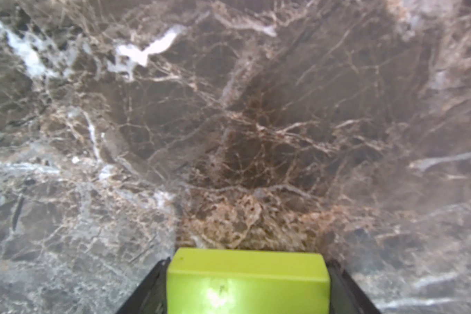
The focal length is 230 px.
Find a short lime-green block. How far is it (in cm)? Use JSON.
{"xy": [245, 298], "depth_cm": 8.2}
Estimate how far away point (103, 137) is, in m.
0.096
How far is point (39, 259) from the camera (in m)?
0.107
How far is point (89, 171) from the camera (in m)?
0.099
